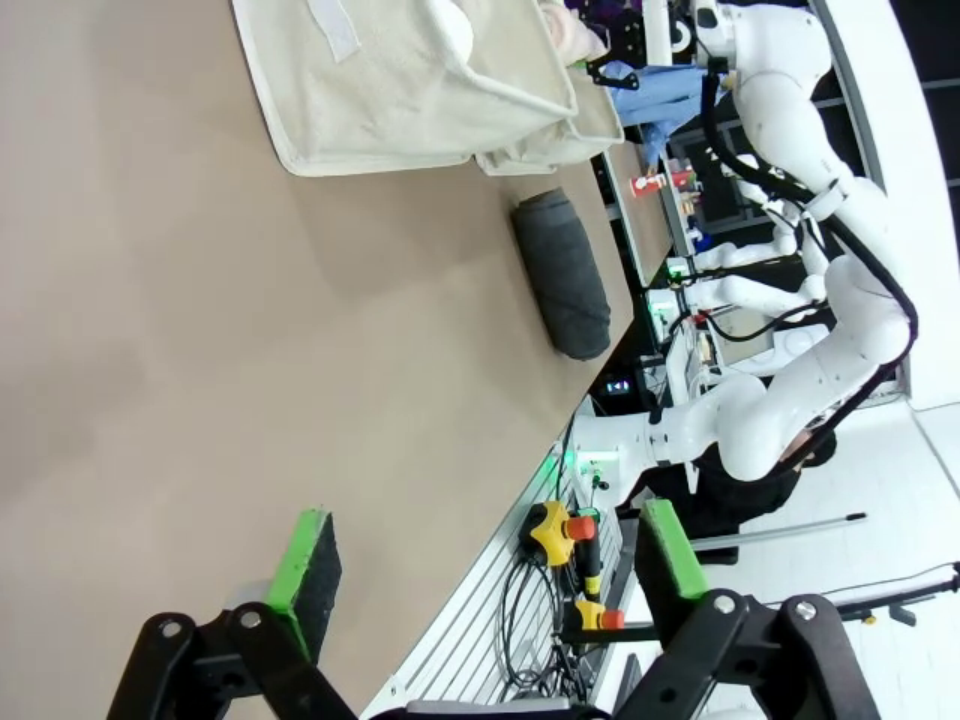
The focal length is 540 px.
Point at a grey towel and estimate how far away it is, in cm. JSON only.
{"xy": [563, 270], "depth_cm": 62.3}
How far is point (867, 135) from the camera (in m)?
3.052
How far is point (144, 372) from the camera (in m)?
0.223
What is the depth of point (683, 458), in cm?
98.7
